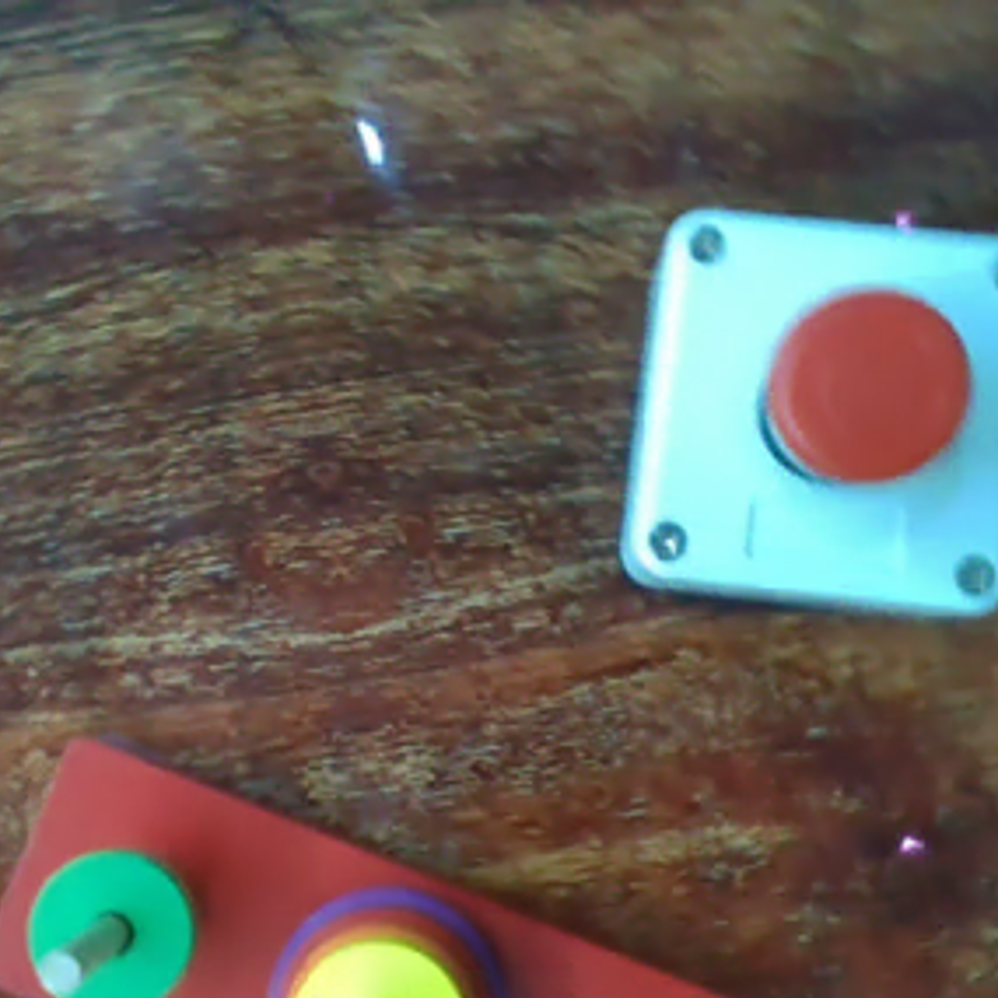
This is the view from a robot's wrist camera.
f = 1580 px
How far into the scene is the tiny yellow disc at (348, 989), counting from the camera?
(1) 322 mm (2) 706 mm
1
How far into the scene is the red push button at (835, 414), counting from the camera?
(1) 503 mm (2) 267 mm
2
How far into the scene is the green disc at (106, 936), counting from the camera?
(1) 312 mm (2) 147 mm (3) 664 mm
1
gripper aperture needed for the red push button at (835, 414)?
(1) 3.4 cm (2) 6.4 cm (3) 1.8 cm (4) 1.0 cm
1
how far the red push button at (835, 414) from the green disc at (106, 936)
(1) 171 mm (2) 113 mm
1
